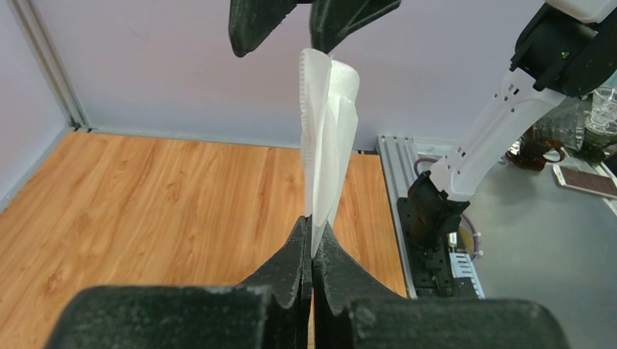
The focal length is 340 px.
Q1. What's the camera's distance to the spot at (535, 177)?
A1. 31.5 inches

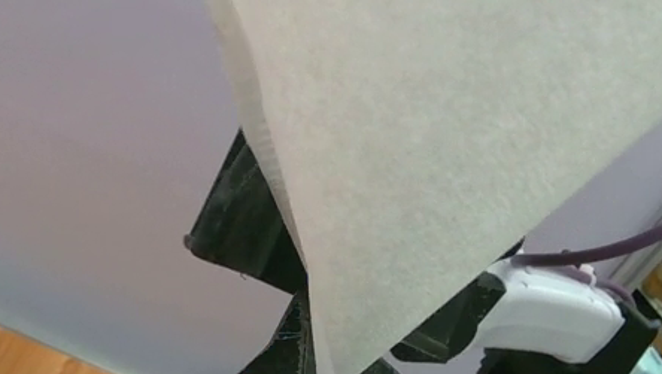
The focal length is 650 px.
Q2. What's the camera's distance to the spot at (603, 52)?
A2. 4.7 inches

